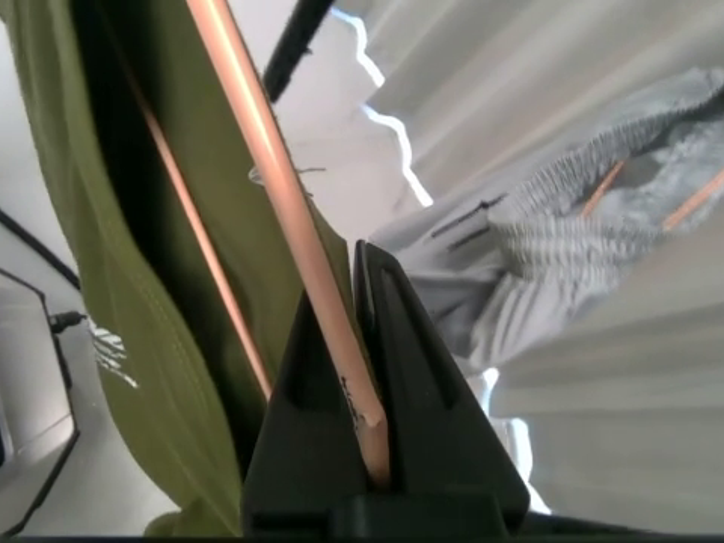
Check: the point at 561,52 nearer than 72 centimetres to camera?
No.

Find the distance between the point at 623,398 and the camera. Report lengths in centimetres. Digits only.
115.6

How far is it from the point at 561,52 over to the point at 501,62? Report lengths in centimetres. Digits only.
16.5

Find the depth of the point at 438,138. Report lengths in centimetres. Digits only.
147.8

